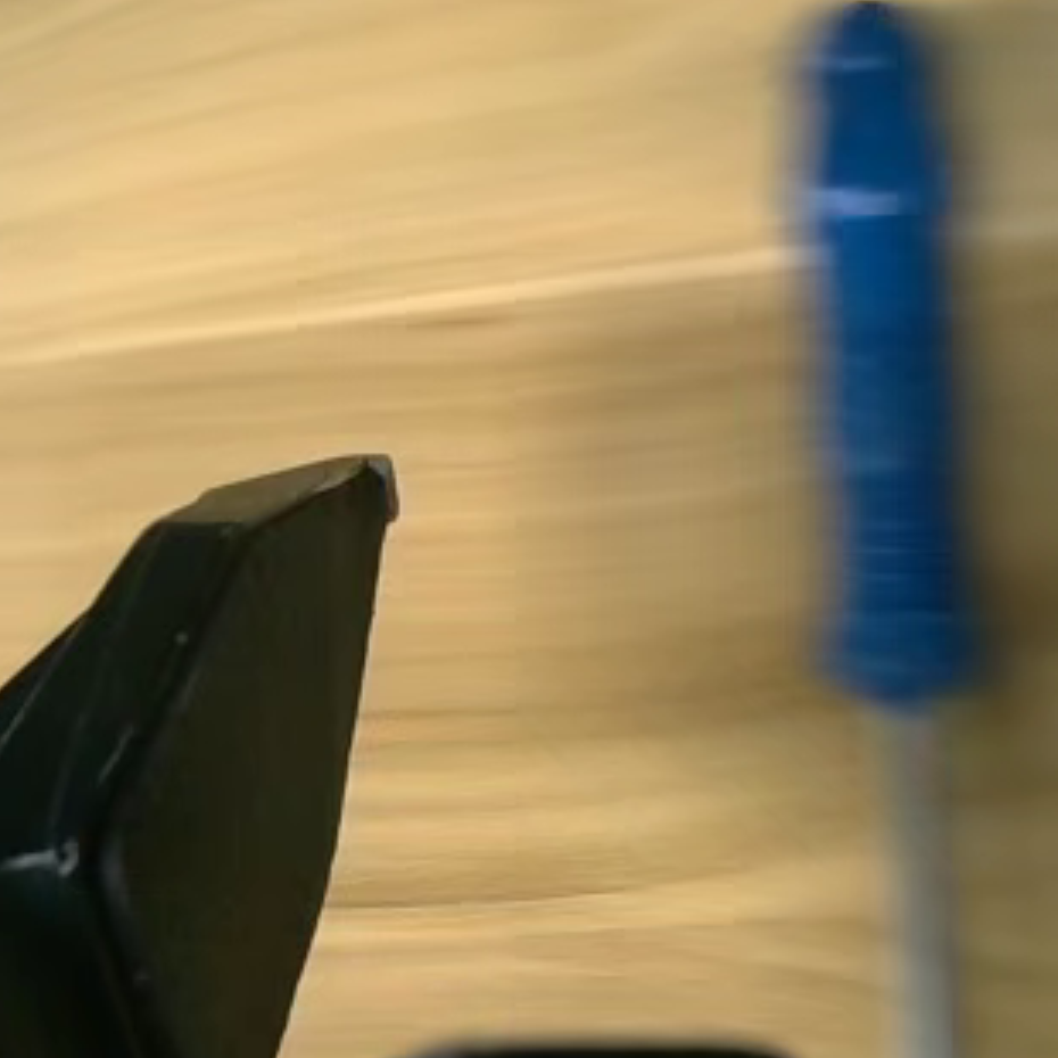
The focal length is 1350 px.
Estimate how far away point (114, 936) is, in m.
0.061
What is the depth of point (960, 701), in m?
0.149
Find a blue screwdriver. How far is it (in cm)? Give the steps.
Location: (875, 182)
Endpoints: (842, 553), (961, 547)
Size in the image = √((961 - 842)² + (553 - 547)²) = 119 px
True size ≈ 1.3 cm
Depth = focal length · true size / size in the image = 1350 · 1.3 / 119 = 14.7 cm
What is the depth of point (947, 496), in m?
0.147
